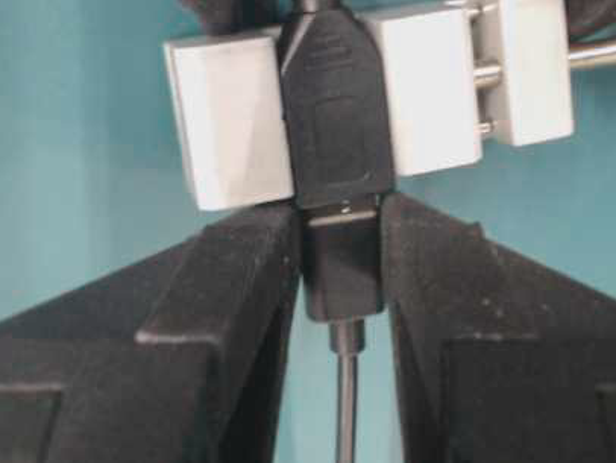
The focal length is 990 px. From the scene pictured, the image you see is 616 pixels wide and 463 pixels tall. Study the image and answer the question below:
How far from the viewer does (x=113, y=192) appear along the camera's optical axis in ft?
0.573

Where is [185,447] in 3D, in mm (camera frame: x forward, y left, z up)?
(78, 10, -17)

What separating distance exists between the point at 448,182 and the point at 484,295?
91 mm

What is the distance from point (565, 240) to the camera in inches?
7.89

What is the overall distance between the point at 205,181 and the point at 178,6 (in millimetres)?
38

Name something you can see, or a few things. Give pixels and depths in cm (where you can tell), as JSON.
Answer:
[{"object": "female connector", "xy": [334, 108], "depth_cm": 14.2}, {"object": "USB cable", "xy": [346, 422]}]

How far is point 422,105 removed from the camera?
0.147 metres

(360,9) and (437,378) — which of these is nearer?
(437,378)

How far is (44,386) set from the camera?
0.082 metres

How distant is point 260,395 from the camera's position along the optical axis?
0.126 meters

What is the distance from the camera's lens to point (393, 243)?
122 millimetres

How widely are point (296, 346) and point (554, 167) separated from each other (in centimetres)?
6.2

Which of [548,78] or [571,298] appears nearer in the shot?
[571,298]

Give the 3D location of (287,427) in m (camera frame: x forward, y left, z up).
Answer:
(0.199, 0.004, -0.039)

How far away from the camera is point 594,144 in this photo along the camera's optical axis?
19.4 cm

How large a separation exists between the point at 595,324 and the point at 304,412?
116mm

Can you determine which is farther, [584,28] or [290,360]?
[290,360]

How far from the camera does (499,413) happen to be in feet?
0.256
